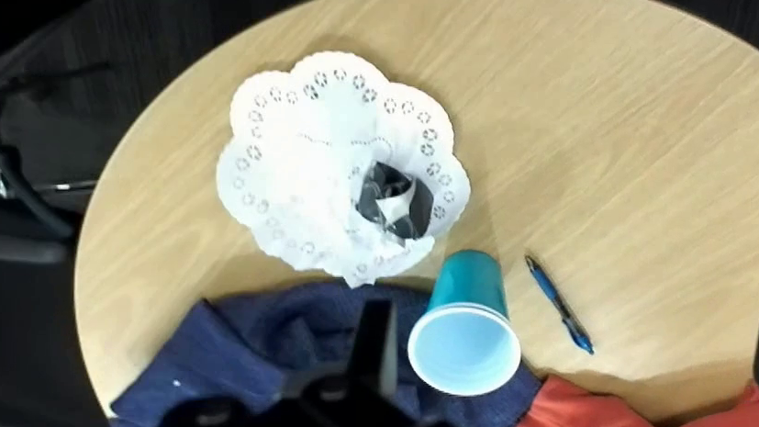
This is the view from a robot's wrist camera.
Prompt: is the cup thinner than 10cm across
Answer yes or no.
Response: Yes

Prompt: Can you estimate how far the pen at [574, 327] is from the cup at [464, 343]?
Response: Roughly 13.5cm in a straight line.

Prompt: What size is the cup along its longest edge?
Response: 12.7cm or so.

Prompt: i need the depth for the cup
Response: It's about 63.6cm away.

